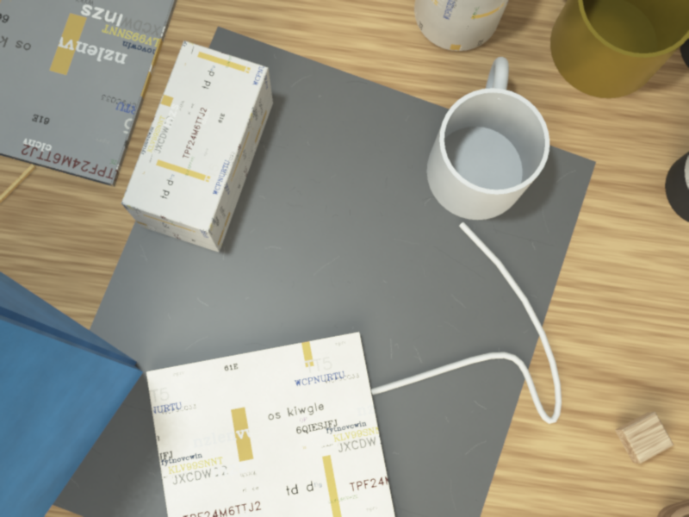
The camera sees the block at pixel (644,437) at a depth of 26.3 inches.
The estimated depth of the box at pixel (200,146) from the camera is 25.2 inches.
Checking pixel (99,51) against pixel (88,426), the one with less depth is pixel (88,426).
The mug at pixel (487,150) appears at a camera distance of 28.3 inches.
